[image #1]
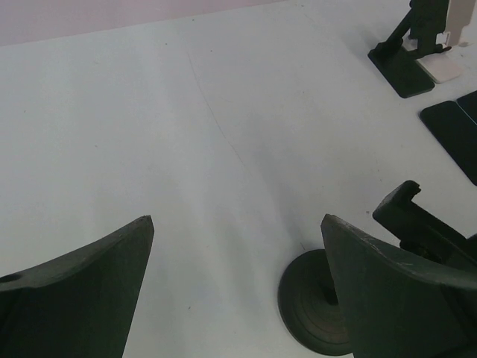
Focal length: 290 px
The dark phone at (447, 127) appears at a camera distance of eighteen inches.
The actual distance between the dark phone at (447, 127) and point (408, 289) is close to twenty inches.
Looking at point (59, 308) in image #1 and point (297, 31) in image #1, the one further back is point (297, 31) in image #1.
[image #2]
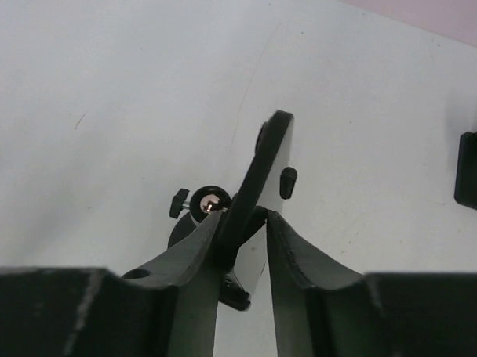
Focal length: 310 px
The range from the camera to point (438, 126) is seventeen inches.
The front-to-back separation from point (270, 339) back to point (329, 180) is three inches.
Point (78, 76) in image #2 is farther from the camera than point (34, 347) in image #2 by sixteen inches.
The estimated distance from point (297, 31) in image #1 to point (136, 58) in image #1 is twelve inches.
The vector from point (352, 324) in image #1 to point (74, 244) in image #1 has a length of thirteen inches.
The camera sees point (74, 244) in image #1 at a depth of thirteen inches.
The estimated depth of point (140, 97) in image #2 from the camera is seventeen inches.
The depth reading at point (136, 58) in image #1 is nineteen inches.
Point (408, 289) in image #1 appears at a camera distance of three inches.
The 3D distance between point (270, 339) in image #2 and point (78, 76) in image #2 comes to seventeen inches.
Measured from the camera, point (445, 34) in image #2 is twenty inches away.
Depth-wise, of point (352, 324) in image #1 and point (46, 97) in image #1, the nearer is point (352, 324) in image #1.
